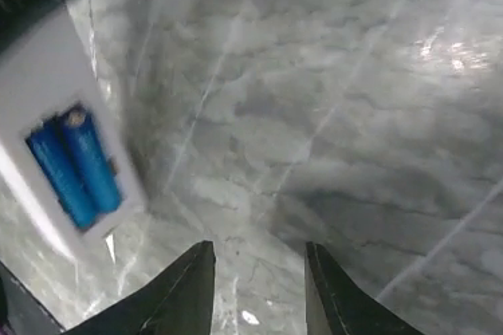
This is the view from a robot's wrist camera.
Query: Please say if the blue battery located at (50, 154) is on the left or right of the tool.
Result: Left.
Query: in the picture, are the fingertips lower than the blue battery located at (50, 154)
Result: Yes.
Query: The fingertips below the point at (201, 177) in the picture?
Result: Yes.
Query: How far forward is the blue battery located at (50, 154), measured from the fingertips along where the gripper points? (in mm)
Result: Roughly 26 millimeters.
